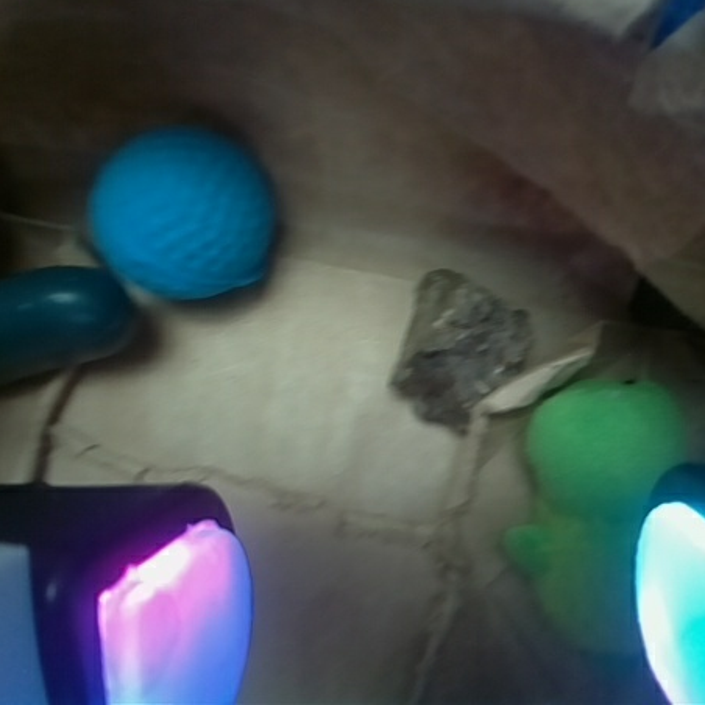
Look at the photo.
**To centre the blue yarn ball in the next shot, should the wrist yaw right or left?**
left

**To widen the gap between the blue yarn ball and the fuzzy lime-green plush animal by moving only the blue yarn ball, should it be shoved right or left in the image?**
left

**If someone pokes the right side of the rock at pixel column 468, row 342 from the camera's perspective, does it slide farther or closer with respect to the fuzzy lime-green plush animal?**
farther

